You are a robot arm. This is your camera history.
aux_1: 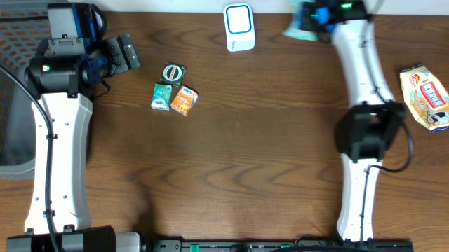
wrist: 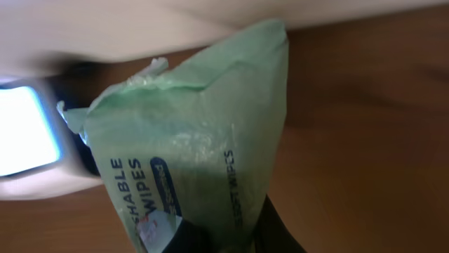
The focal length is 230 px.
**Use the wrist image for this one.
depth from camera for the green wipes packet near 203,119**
Depth: 2.5 in.

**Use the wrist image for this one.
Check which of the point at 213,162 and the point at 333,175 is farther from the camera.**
That would be the point at 333,175.

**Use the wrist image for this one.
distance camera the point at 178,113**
I'd estimate 2.6 in.

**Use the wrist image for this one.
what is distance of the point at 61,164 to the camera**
About 8.1 in.

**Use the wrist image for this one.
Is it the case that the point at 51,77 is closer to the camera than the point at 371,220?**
no

